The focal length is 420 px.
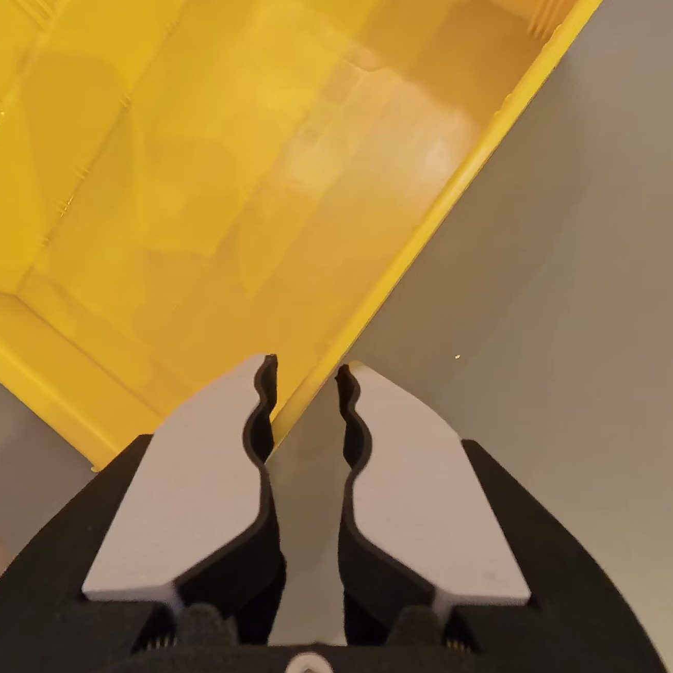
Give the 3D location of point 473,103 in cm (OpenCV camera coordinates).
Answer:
(6.2, -10.4, 21.6)

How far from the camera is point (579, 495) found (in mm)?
191

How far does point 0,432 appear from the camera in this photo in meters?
0.23

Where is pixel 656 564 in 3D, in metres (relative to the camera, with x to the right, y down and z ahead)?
(0.141, 0.103, 0.182)

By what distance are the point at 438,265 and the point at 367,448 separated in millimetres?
146

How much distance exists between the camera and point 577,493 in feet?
0.63

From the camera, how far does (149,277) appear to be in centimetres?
23.1

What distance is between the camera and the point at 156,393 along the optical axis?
0.22 m

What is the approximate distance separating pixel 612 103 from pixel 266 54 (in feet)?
0.55

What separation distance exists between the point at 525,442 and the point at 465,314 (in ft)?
0.22

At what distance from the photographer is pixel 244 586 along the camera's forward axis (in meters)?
0.06

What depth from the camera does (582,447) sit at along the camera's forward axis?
194 millimetres

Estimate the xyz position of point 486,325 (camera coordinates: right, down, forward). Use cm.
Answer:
(7.1, -0.3, 20.9)

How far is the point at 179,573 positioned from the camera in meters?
0.06

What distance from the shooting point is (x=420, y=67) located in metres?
0.22

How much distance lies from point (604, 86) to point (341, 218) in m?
0.13
